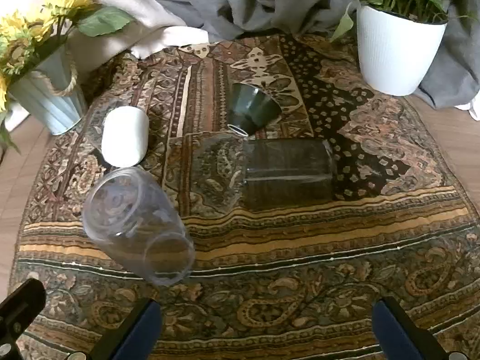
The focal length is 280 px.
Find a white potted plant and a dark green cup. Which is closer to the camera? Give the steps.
White potted plant: at (415, 12), depth ≈ 28.1 cm
Dark green cup: at (253, 109), depth ≈ 33.4 cm
Comparison: 28.1 < 33.4
Closer to the camera: white potted plant
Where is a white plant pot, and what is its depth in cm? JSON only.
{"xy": [398, 49], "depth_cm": 31.7}
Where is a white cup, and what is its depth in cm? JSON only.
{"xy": [126, 123], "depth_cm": 32.6}
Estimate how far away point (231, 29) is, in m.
0.446
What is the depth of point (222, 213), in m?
0.313
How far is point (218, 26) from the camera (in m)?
0.435
